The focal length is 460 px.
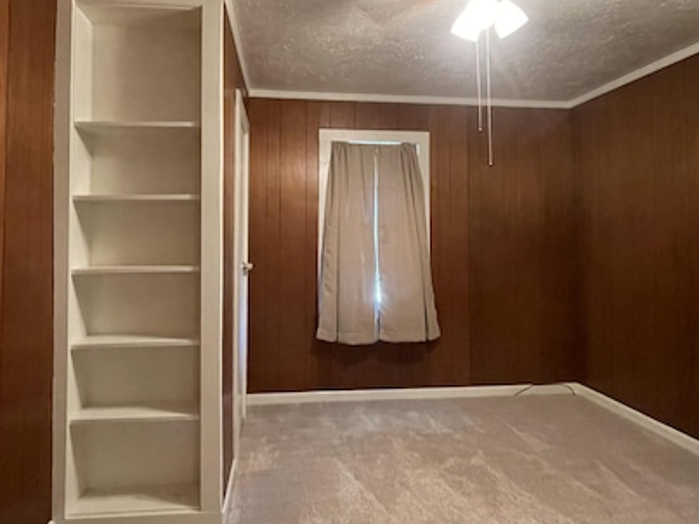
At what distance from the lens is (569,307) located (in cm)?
387

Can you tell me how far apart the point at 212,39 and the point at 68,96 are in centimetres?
65

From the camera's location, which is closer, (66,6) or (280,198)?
(66,6)

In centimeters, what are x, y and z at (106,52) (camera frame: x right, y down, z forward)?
(-114, -99, 204)

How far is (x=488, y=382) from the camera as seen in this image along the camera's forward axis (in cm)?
381

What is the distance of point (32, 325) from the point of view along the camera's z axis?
5.63 ft

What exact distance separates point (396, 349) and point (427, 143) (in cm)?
162

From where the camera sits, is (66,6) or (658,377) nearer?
(66,6)

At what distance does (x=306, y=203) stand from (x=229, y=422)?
1704mm

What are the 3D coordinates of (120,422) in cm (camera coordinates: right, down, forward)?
(-100, 69, 205)

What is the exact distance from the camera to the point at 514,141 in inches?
147

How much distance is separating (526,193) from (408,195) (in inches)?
40.2

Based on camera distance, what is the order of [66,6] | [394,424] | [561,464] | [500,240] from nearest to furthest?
[66,6]
[561,464]
[394,424]
[500,240]

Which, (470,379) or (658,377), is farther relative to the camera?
(470,379)

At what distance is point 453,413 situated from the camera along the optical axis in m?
3.40

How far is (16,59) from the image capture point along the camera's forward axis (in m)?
1.52

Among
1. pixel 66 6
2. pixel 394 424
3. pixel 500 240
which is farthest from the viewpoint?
pixel 500 240

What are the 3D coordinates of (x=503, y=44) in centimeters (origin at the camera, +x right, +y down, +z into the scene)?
(87, -125, 257)

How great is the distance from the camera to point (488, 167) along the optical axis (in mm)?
3717

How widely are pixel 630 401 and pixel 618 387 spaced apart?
13cm

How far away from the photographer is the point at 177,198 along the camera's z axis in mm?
1952

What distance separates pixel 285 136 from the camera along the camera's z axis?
11.2 ft

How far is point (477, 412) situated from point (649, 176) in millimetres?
1955
